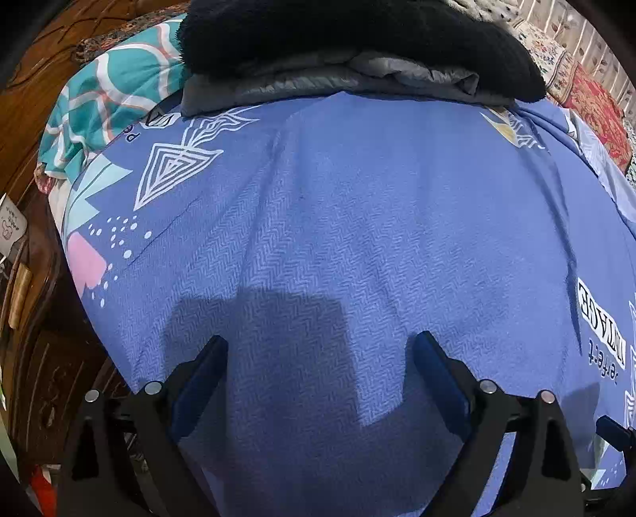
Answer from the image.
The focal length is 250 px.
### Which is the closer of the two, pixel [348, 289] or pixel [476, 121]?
Pixel [348, 289].

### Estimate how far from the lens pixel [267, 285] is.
11.3 cm.

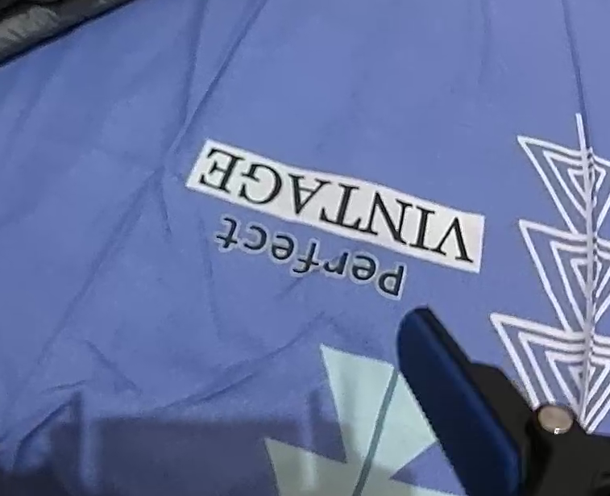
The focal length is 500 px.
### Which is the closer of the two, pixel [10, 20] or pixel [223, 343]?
Pixel [223, 343].

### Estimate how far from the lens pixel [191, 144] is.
28.8 cm.

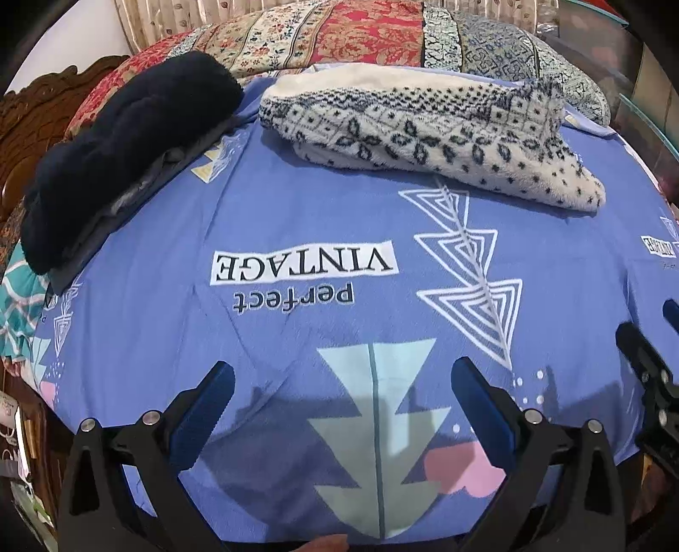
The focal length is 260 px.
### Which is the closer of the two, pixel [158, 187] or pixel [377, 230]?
Pixel [377, 230].

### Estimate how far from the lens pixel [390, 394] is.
16.8 cm.

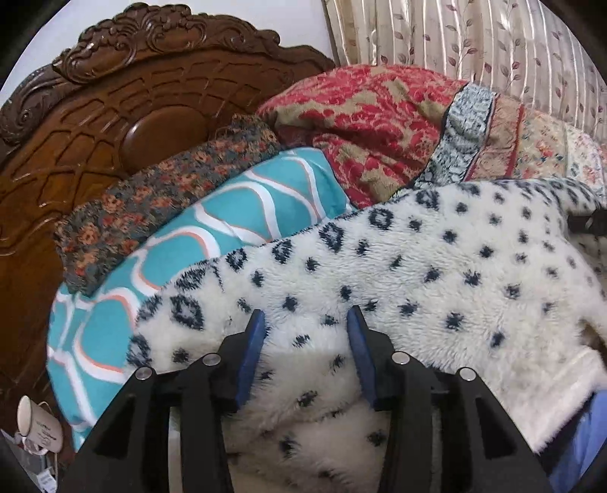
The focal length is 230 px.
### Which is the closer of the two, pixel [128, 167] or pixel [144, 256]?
Pixel [144, 256].

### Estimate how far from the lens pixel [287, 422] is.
8.0 cm.

